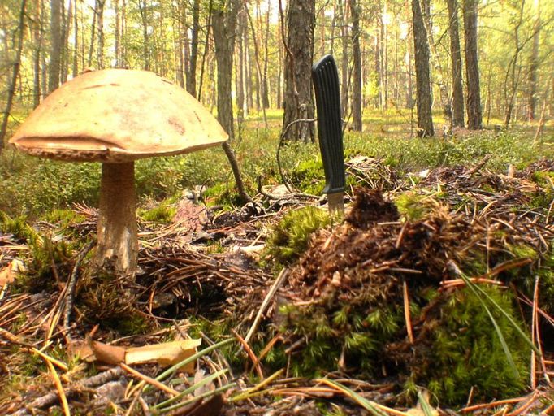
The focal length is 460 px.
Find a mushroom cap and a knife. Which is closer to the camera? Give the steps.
Mushroom cap: pixel (117, 119), depth ≈ 30.1 cm
Knife: pixel (330, 130), depth ≈ 35.1 cm
Comparison: 30.1 < 35.1
Closer: mushroom cap
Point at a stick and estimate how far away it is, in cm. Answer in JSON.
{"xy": [73, 286], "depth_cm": 31.4}
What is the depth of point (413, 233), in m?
0.260
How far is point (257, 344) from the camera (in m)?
0.271
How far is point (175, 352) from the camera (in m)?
0.264
